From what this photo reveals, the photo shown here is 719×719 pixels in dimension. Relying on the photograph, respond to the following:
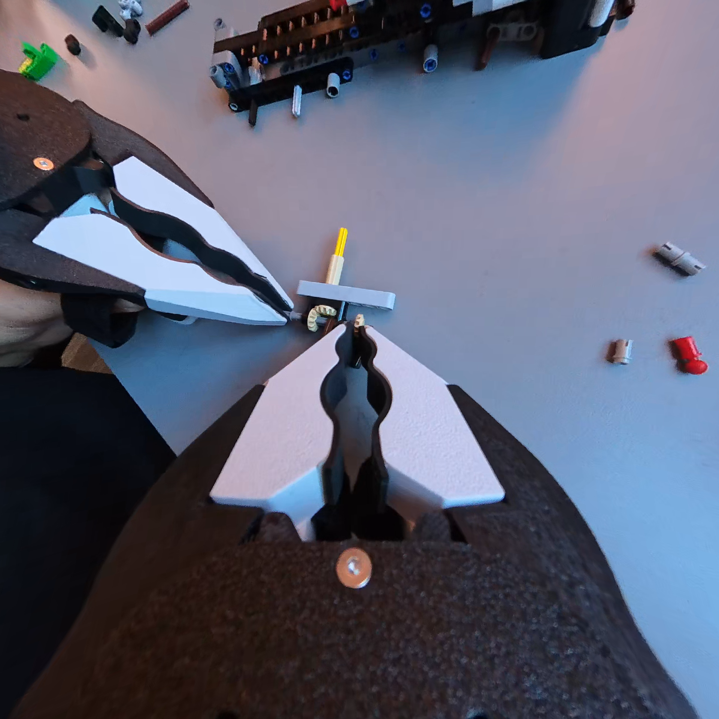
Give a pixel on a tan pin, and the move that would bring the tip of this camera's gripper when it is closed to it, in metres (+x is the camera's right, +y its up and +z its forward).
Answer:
[621, 351], offset (0.107, -0.012, -0.029)

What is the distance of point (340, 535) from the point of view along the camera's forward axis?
0.516 feet

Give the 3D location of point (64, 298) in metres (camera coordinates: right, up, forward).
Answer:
(-0.136, 0.028, 0.139)

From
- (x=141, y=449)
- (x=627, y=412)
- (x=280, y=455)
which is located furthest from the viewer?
(x=141, y=449)

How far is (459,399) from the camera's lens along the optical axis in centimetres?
9.0

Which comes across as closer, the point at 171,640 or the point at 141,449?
the point at 171,640

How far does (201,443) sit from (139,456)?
0.20 meters

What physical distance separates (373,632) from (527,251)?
15.4cm

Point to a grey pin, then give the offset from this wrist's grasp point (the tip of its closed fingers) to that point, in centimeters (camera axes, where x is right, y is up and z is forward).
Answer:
(679, 258), offset (12.7, 2.5, -3.3)

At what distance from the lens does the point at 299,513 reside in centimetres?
7.0

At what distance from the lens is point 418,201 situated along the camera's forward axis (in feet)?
0.53

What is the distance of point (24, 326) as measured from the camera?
0.538 feet

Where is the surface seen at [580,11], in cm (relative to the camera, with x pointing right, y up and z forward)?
(9.3, 14.7, 12.7)

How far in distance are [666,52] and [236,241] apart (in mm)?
212

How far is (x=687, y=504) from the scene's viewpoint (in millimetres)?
116

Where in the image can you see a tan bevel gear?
[359, 319]

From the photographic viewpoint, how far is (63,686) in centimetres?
4.1

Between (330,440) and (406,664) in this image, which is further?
(330,440)

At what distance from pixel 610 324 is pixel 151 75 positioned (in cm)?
35.8

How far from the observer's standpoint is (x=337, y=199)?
176 millimetres
